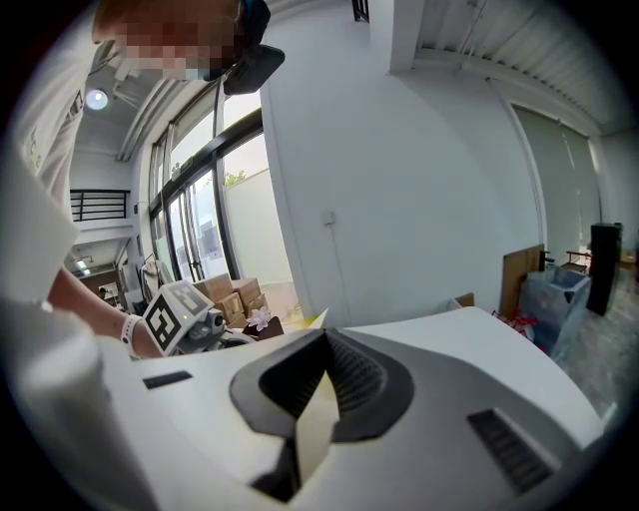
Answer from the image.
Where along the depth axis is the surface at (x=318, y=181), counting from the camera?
The camera is 101 cm from the surface at (x=318, y=181).
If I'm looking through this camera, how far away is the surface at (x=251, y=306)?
About 121 cm from the camera.
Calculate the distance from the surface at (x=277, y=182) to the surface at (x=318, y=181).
32 cm
